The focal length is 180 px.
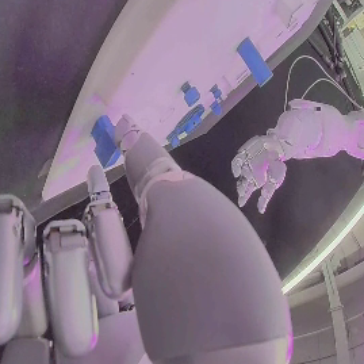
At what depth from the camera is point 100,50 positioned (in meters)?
0.08

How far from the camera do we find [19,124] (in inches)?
2.72

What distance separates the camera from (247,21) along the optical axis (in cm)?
12.1

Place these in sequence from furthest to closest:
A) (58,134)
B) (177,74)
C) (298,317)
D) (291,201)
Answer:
(298,317) > (291,201) > (177,74) > (58,134)

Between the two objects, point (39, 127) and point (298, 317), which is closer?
point (39, 127)

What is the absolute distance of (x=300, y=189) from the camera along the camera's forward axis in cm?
115.6

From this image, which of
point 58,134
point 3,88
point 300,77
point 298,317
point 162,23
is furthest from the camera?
point 298,317

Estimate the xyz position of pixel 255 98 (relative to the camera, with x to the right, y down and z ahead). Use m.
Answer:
(0.337, -0.304, 0.780)

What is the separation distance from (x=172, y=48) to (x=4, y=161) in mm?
113

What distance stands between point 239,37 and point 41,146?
0.554 feet

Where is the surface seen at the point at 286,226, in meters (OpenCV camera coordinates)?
(0.760, 0.241, 1.208)

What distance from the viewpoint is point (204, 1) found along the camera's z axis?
7.6 cm

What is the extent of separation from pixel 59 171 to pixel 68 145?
0.104 feet

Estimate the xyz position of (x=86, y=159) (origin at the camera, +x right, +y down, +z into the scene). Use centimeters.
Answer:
(-8.9, -1.9, 15.5)

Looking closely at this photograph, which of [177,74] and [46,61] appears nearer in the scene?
[46,61]

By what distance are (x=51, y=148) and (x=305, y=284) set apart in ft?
10.43

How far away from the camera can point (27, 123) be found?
7.4 centimetres

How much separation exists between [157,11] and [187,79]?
0.261ft

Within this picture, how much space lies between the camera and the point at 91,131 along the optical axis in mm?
125

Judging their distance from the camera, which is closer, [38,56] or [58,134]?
[38,56]

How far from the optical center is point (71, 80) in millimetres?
79

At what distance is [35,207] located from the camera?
0.500ft

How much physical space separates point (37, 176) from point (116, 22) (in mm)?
113
